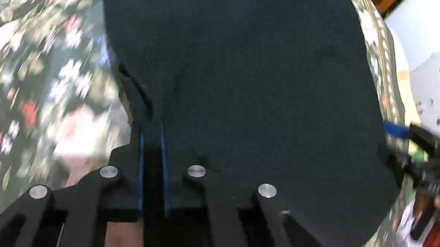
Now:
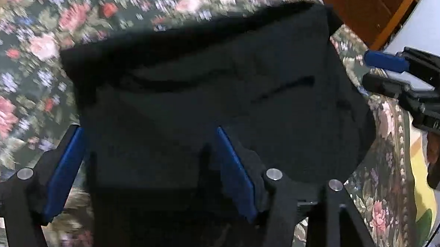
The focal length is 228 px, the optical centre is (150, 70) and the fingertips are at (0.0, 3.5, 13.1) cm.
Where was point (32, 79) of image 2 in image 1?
out of view
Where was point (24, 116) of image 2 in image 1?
out of view
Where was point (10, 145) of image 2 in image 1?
[13, 4]
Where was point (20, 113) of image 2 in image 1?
out of view
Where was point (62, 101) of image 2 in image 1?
out of view
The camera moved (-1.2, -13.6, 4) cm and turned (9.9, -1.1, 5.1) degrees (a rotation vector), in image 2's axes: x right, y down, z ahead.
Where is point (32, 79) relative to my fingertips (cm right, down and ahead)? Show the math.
Match in image 1: out of view, so can't triangulate
Depth by eye ≈ 31.8 cm
Right of the camera ≈ -18.1 cm
Down from the camera ≈ 1.4 cm
Offset = (right, down, depth) − fingertips = (-18.1, 1.4, 31.8) − (0.0, 3.5, 13.1) = (-18.1, -2.1, 18.7) cm
Between the fingers? no
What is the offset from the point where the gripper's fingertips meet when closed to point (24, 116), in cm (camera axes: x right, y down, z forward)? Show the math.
Match in image 1: out of view, so can't triangulate
Depth by eye ≈ 28.8 cm
Right of the camera ≈ -18.2 cm
Down from the camera ≈ 6.7 cm
Offset = (right, down, depth) − fingertips = (-18.2, 6.7, 28.8) − (0.0, 3.5, 13.1) = (-18.2, 3.2, 15.7) cm
Between the fingers? no
